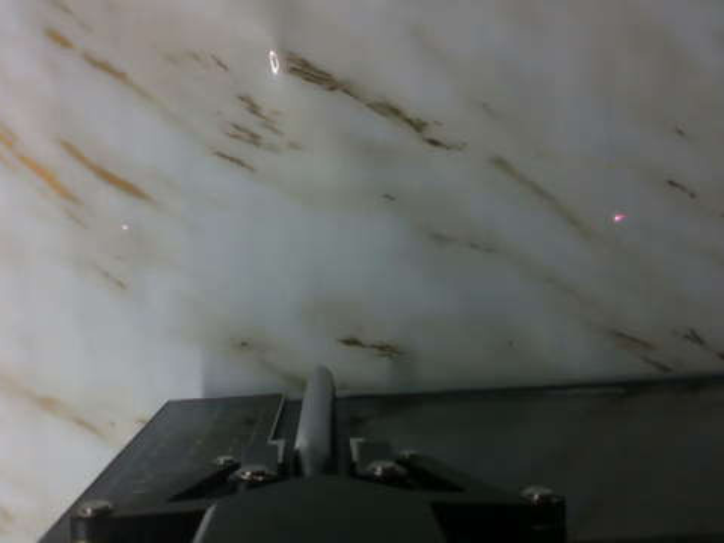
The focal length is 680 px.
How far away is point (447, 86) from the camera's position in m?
0.451

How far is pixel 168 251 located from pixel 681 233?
0.343 m

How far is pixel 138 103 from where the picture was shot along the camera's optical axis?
0.445 m

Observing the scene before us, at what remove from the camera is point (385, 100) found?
450mm

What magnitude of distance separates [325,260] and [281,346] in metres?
0.066

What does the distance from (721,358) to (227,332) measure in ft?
1.097

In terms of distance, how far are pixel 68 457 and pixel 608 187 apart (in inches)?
16.12

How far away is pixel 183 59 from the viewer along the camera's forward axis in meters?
0.443

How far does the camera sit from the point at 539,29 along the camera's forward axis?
449mm

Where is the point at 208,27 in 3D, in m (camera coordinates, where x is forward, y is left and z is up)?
(0.442, 0.100, 0.160)

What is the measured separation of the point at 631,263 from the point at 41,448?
1.380ft

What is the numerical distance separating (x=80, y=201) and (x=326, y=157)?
0.168m

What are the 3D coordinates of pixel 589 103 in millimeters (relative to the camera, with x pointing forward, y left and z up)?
(455, -148, 110)

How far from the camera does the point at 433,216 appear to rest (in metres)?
0.459

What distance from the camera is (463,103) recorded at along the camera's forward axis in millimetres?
452

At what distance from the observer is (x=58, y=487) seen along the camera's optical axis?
46.7 cm

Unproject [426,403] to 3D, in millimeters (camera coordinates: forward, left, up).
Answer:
(451, -42, -87)

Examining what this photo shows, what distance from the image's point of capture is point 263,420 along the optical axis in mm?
309
